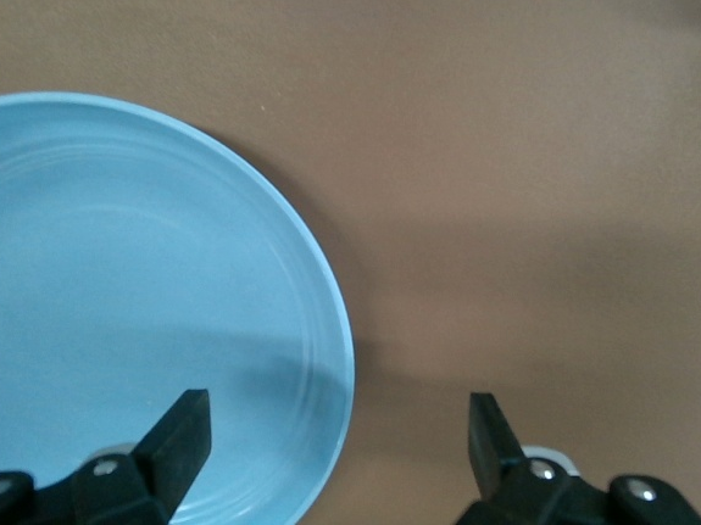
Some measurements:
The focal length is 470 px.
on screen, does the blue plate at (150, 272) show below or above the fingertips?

above

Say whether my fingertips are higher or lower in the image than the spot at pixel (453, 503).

higher

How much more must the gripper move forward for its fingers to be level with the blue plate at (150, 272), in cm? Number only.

2.6

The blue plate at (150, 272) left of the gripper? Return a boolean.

true

